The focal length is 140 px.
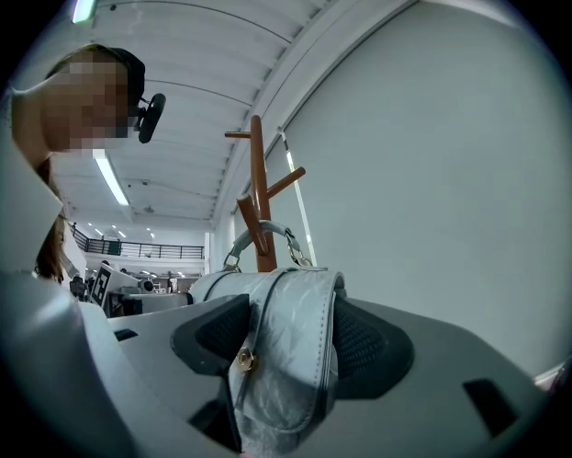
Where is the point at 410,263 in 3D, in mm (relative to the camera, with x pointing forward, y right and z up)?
(378, 435, -121)

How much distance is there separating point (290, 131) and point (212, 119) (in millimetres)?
907

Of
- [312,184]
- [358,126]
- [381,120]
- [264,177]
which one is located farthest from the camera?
[312,184]

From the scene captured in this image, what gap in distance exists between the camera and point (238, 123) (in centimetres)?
130.0

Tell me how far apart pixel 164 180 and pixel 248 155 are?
1495 mm

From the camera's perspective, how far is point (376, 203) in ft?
1.649

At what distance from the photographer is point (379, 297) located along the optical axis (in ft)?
1.480

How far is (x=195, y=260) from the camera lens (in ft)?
21.781

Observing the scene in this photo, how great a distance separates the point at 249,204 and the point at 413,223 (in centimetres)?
54.2

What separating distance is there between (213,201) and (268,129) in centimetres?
189.9

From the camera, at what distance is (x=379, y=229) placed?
0.488 metres

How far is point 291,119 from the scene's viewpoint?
3.460ft

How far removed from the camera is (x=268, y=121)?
3.718ft

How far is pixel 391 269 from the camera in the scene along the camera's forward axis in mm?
433

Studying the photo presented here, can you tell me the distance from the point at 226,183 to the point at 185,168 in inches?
25.46

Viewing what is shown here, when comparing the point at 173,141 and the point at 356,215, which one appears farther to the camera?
the point at 173,141

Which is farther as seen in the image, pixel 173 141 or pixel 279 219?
pixel 173 141

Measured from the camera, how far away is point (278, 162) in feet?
3.934

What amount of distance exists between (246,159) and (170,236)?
5572mm

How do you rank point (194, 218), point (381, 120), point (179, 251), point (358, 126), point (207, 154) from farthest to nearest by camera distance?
point (179, 251) > point (194, 218) > point (207, 154) > point (358, 126) > point (381, 120)

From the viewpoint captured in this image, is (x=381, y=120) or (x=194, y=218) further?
(x=194, y=218)

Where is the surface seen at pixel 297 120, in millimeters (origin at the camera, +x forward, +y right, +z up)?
(1008, 92, 934)

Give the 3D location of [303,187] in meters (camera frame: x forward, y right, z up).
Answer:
(0.896, 0.116, 0.279)
